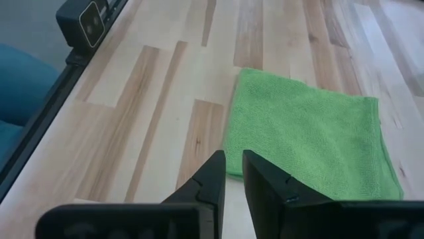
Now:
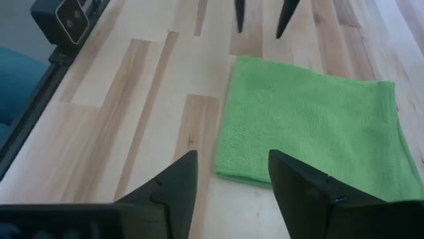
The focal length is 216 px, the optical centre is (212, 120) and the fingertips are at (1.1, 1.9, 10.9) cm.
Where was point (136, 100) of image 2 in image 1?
[147, 103]
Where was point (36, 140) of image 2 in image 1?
[53, 137]
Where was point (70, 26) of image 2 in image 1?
[89, 31]
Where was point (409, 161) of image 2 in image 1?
[389, 168]
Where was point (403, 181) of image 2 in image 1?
[384, 184]
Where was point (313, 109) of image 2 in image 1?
[307, 119]
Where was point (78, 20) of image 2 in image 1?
[96, 26]
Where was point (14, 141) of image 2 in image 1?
[33, 136]
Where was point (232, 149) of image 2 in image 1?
[236, 151]
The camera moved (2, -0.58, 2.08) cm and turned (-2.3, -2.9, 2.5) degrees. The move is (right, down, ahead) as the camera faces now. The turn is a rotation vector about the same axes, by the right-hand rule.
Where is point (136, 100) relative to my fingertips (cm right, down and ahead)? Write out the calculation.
Same point in image 1: (147, 103)
Lens distortion: small
With the camera's turn undone = (147, 103) rotated by (2.3, 2.9, -2.5) degrees = (158, 97)
Disparity in x = 158 - 136 = 22 px
Pixels from centre = 158 - 212 = -54 px
Depth = (focal length * move right - pixels from centre * move ahead) / disparity = (216 * 2 - (-54) * 2.08) / 22 = (432 - (-112.32)) / 22 = 544.32 / 22 = 24.7 cm
Right of the camera = (x - centre x) * depth / focal length = (136 - 212) * 24.7 / 216 = -8.7 cm
Down from the camera = (y - centre y) * depth / focal length = (100 - 120) * 24.7 / 216 = -2.3 cm
Offset = (right, down, depth) - fingertips = (-8.7, -2.3, 24.7) - (1.1, 1.9, 10.9) = (-9.8, -4.2, 13.8) cm
Would closing now pinch that exact spot? no
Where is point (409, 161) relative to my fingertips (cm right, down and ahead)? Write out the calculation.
Same point in image 1: (389, 168)
Lens distortion: small
With the camera's turn undone = (389, 168) rotated by (2.3, 2.9, -2.5) degrees = (408, 153)
Disparity in y = 153 - 161 = -8 px, too small to triangulate
Estimated depth ≈ 24.1 cm
Right of the camera ≈ 22.2 cm
Down from the camera ≈ 4.7 cm
Offset = (right, down, depth) - fingertips = (22.2, 4.7, 24.1) - (1.1, 1.9, 10.9) = (21.1, 2.8, 13.2) cm
Would closing now pinch that exact spot? no
